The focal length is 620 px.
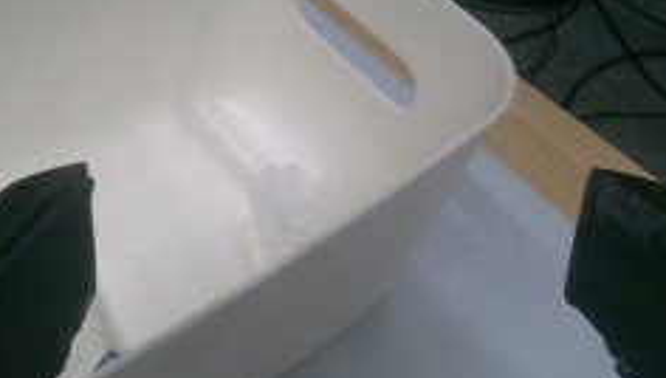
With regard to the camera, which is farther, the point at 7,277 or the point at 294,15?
the point at 294,15

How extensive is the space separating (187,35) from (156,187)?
3.38 inches

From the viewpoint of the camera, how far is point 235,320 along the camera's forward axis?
0.539ft

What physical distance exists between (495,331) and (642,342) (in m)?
0.24

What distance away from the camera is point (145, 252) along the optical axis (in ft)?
1.01

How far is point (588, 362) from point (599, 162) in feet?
0.53

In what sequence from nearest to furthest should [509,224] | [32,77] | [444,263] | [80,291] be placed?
[80,291] < [32,77] < [444,263] < [509,224]

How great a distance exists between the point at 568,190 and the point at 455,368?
16.4 cm

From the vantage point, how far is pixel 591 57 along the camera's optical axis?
4.846 ft

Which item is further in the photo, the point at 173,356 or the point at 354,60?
the point at 354,60

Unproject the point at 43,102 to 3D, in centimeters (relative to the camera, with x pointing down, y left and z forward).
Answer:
(-4.3, 14.6, 29.4)

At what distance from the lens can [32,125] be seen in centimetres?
29.8

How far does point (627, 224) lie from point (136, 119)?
0.989 feet

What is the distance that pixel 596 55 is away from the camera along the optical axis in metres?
1.49

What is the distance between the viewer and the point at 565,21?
1544mm

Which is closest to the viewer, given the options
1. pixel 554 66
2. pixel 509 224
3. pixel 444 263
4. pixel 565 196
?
pixel 444 263

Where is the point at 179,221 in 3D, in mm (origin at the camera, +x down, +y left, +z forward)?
(17, 83, 324)

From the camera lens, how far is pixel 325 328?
267 millimetres

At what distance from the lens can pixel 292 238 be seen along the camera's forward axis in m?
0.33

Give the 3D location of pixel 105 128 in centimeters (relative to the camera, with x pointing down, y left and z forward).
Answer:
(-3.4, 12.7, 33.1)

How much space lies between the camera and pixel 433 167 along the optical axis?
0.607 ft

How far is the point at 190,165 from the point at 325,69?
100mm

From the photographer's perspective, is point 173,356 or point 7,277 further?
point 173,356
